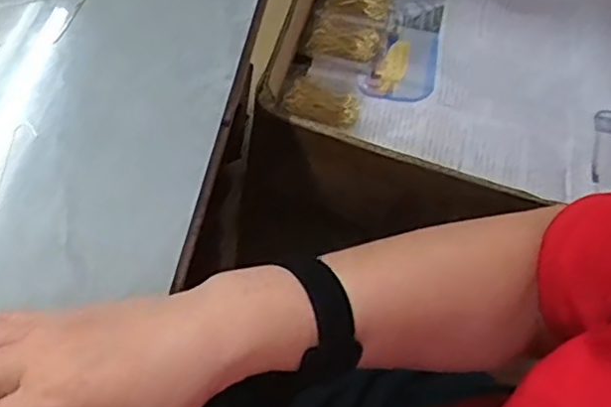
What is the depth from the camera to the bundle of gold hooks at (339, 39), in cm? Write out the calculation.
Opposite edges: (310, 32), (381, 44)
Physical span parallel to the image plane ≈ 7.9 cm
Span in the image = √((381 - 310)² + (44 - 32)²) = 72 px
Focal length ≈ 650 px
Depth = focal length · physical span / span in the image = 650 · 7.9 / 72 = 71.3 cm
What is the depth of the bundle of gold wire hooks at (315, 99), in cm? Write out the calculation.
Opposite edges: (287, 91), (358, 118)
Physical span parallel to the image plane ≈ 7.8 cm
Span in the image = √((358 - 287)² + (118 - 91)²) = 76 px
Depth = focal length · physical span / span in the image = 650 · 7.8 / 76 = 66.7 cm
